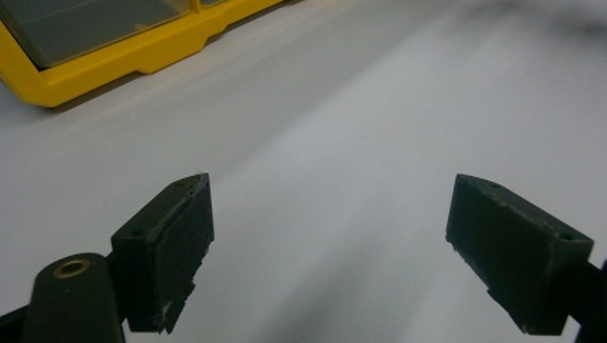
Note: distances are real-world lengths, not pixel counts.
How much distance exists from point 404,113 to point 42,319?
0.233m

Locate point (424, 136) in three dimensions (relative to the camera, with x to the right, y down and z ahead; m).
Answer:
(0.088, -0.026, 0.225)

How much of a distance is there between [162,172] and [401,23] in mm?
273

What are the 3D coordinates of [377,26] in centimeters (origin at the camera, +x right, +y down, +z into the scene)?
(7.4, -14.6, 31.1)

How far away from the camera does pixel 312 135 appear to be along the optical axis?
21.9cm

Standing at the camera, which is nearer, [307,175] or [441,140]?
[307,175]

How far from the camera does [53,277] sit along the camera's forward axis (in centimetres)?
6.1

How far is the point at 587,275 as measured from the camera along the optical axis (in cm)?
6.5

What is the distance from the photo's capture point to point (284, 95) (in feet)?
0.791

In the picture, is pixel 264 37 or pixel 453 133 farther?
pixel 264 37

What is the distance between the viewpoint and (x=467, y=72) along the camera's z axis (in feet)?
0.904

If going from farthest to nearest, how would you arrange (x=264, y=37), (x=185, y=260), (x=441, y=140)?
1. (x=264, y=37)
2. (x=441, y=140)
3. (x=185, y=260)

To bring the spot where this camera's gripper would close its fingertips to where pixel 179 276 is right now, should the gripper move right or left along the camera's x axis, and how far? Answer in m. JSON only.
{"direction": "left", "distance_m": 0.039}

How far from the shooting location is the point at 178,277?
2.91 inches

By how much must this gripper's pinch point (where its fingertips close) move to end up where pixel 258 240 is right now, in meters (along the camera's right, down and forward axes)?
(-0.034, 0.030, 0.057)

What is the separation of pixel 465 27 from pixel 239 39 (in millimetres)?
233

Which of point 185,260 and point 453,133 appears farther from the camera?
point 453,133

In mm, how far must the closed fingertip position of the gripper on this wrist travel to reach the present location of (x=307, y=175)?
86

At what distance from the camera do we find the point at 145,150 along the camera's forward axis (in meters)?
0.201

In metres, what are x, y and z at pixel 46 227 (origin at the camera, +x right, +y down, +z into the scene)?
(-0.138, 0.030, 0.166)

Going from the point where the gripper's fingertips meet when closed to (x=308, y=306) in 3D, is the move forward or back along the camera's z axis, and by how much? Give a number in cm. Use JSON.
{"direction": "forward", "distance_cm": 3.9}

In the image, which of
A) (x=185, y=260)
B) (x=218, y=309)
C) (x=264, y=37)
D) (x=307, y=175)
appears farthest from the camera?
(x=264, y=37)

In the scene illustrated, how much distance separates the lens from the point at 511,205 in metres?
0.076

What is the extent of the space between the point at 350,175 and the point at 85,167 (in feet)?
0.541

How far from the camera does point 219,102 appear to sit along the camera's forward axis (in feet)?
0.761

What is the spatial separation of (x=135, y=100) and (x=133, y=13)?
0.207 feet

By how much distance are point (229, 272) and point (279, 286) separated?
2.7 cm
